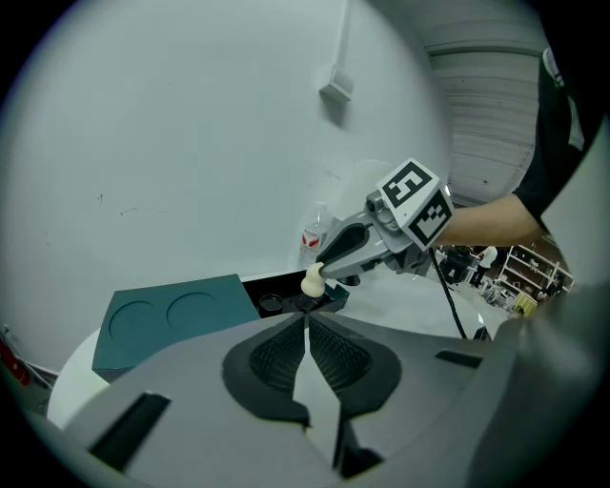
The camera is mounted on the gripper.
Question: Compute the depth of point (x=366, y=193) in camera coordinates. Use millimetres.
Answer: 309

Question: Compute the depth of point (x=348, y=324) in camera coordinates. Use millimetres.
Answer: 83

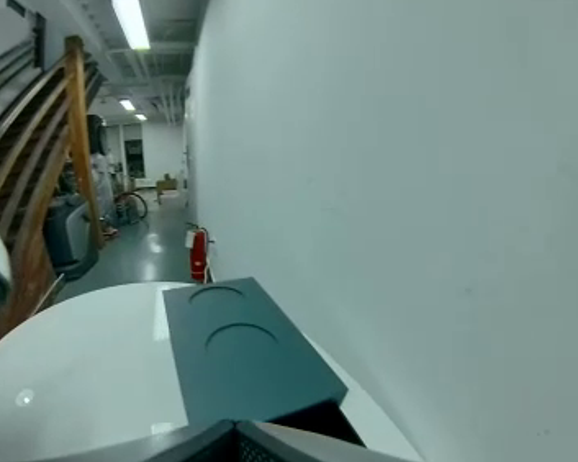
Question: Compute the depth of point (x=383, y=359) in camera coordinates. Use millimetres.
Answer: 271

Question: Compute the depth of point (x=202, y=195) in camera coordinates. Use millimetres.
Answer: 1987

